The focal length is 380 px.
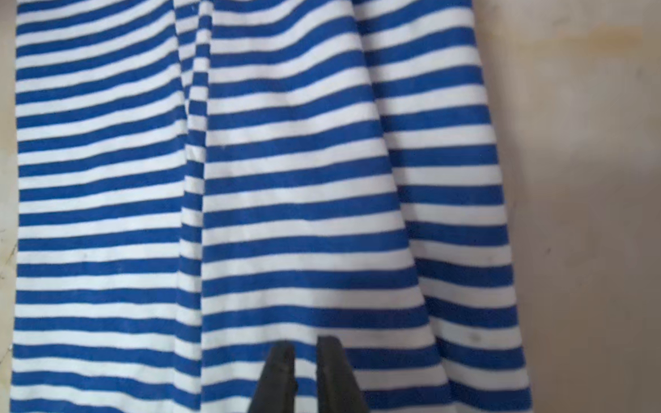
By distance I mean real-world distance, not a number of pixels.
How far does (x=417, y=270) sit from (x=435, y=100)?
0.046 metres

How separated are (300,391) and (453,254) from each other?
0.056 metres

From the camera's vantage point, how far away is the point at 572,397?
0.111 metres

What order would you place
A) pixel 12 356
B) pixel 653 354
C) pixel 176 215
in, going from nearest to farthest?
pixel 653 354
pixel 176 215
pixel 12 356

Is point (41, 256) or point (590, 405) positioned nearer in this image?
point (590, 405)

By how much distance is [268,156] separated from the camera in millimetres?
119

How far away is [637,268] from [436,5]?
83mm

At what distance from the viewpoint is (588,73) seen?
10.8 cm

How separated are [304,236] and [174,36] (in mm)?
86

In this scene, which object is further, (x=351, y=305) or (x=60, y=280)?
(x=60, y=280)

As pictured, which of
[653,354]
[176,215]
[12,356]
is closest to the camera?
[653,354]

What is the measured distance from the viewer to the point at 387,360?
0.110 meters

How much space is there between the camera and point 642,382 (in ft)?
0.352

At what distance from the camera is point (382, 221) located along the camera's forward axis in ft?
0.362

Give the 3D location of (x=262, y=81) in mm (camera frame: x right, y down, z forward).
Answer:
(-23, -38, 119)

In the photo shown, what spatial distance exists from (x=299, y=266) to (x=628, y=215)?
88mm

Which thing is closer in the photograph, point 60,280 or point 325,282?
point 325,282

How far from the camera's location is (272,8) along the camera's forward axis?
11.8 cm

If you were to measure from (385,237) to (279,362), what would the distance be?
42 millimetres

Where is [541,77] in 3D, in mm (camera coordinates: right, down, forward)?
(59, -35, 111)

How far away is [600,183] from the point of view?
0.356 feet

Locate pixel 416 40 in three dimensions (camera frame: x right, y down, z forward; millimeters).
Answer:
(25, -46, 111)

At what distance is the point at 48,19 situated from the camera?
150 millimetres
